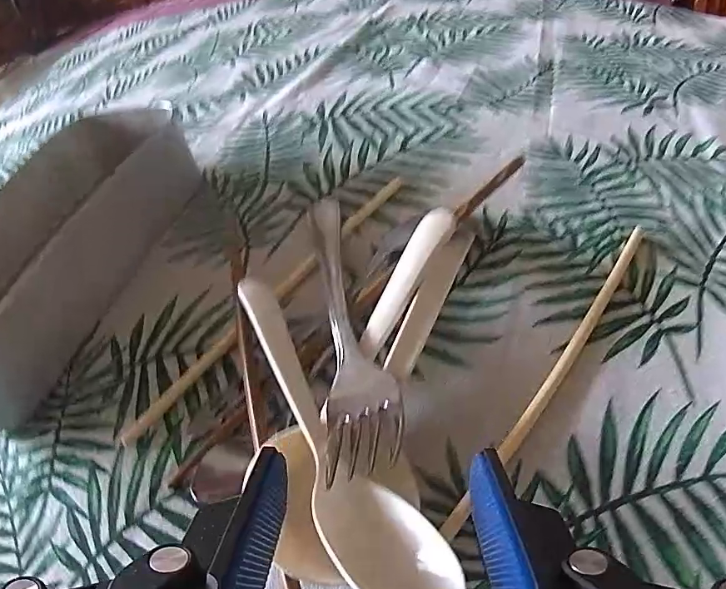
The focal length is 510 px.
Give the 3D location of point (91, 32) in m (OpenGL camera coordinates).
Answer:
(-0.877, 0.870, -1.341)

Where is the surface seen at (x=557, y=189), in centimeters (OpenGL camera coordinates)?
(10.3, 5.7, -25.6)

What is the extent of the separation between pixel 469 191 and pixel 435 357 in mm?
107

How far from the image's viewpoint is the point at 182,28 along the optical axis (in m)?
0.617

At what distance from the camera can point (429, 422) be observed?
0.592 ft

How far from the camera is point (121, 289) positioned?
0.260 meters

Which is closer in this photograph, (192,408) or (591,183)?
(192,408)

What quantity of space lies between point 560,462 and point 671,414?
4.9 cm

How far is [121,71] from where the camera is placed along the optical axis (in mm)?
550

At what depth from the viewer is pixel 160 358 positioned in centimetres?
22.3

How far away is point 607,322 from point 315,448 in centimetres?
12.9

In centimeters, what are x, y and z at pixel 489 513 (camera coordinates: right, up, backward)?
(2.6, -4.5, -9.7)

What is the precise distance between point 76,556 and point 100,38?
87.1cm

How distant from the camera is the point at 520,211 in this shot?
0.248m

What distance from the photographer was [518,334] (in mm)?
200

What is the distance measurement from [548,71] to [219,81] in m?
0.286

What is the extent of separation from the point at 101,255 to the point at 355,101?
0.208m

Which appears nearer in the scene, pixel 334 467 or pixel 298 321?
pixel 334 467

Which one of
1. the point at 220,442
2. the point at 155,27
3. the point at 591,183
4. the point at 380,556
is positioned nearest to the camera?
the point at 380,556

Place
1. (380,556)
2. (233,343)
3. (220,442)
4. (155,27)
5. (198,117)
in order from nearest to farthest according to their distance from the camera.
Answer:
(380,556) → (220,442) → (233,343) → (198,117) → (155,27)

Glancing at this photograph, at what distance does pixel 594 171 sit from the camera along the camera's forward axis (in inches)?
10.35

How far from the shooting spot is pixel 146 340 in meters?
0.232

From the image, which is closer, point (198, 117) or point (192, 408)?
point (192, 408)
